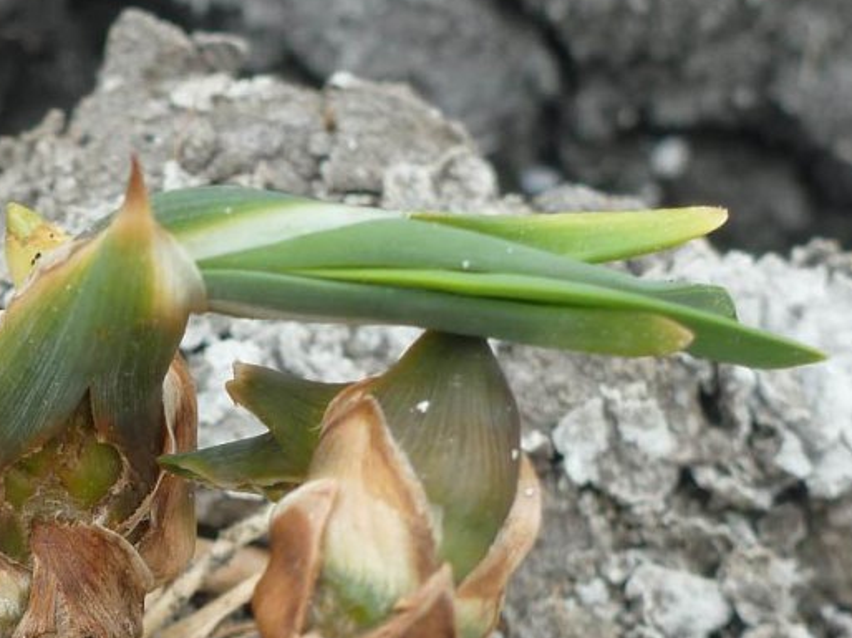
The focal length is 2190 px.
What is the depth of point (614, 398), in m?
0.223
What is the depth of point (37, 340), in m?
0.152
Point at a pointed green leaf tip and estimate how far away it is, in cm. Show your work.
Position in the image: (466, 274)
Opposite edges: (163, 222), (821, 355)
Apparent size = sqrt((821 - 163)^2 + (355 - 222)^2) = 671 px
Physical size ≈ 4.8 cm
Depth = focal length * physical size / apparent size = 2190 * 4.8 / 671 = 15.7 cm
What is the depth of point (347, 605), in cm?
15.1
